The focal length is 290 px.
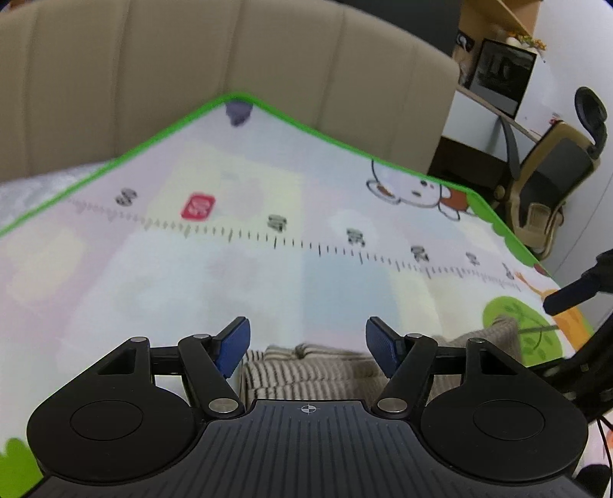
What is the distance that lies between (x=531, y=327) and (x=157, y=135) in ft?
2.031

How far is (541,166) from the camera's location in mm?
752

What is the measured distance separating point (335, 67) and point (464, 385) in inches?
21.05

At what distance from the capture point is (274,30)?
0.370 metres

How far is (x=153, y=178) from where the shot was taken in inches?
13.47

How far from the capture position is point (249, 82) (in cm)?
41.3

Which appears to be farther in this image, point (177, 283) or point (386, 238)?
point (386, 238)

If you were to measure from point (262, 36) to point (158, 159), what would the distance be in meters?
0.262

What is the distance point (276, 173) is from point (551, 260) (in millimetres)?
1374

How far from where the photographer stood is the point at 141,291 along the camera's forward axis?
221 millimetres

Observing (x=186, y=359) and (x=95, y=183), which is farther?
(x=95, y=183)

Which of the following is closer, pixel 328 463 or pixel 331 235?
pixel 328 463

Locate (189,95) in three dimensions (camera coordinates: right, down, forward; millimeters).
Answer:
(-193, -252, 386)

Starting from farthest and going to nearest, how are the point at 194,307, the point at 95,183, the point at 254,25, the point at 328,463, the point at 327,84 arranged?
the point at 327,84
the point at 254,25
the point at 95,183
the point at 194,307
the point at 328,463

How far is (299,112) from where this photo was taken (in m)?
0.480

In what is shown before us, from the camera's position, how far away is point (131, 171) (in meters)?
0.333

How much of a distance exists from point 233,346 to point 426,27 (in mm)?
1254

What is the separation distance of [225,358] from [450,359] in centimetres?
8.3

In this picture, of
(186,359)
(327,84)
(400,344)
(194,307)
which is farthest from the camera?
(327,84)

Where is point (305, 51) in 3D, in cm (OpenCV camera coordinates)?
(-0.6, -34.6, 41.0)

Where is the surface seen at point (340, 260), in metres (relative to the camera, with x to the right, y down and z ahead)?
(0.036, 0.010, 0.320)

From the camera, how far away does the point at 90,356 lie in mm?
159

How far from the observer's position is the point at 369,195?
472 millimetres
